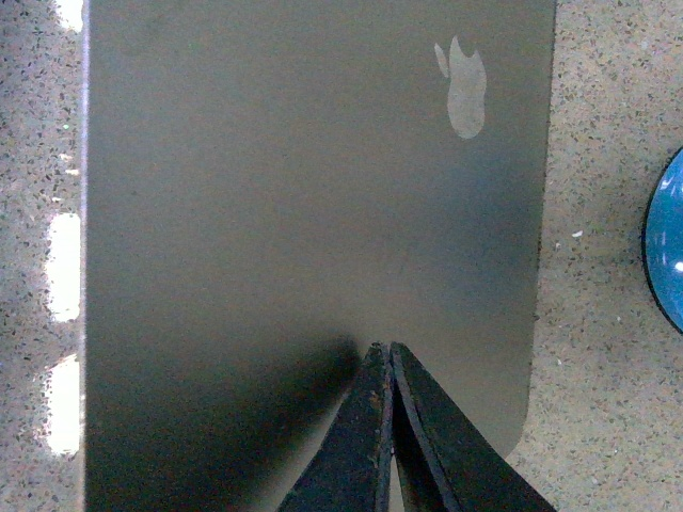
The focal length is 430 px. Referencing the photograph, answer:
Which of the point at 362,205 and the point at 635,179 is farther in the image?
the point at 635,179

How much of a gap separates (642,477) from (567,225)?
154 mm

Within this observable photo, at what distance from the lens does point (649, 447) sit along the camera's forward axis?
0.797 feet

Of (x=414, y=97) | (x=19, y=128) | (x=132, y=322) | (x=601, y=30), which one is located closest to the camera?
(x=132, y=322)

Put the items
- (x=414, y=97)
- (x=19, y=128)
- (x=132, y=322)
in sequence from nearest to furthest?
(x=132, y=322) < (x=414, y=97) < (x=19, y=128)

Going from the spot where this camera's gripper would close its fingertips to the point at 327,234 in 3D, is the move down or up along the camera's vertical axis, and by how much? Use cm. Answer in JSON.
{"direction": "up", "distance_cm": 2.8}

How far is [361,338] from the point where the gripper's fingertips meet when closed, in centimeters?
0.5

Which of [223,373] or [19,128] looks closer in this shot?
[223,373]

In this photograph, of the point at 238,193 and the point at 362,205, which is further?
the point at 362,205

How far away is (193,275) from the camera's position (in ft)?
0.239

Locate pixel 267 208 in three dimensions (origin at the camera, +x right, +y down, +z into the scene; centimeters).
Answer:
(-1.5, -1.0, 8.2)

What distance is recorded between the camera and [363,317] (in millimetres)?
102

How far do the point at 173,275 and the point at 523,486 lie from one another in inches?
2.46

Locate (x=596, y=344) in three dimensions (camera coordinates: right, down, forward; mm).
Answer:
(143, 47, 237)

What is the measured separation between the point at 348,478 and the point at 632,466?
26.2 cm

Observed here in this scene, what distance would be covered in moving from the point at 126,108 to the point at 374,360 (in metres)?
0.062

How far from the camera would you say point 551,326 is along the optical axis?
0.235 meters

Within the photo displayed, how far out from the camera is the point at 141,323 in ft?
0.221

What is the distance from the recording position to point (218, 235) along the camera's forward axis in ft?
0.248

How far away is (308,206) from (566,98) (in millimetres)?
205

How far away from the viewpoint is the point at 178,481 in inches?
2.86

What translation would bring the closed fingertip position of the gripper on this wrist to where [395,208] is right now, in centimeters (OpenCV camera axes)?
(0.6, -3.6, 0.8)

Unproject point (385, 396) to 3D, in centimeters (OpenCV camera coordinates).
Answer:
(0.8, 2.5, 7.9)

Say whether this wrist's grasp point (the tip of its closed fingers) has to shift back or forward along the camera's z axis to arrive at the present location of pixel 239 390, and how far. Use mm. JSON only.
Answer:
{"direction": "back", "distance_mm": 20}

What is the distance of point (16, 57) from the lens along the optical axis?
20.6 centimetres

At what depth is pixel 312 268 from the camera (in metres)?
0.091

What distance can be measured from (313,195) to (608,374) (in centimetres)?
23.0
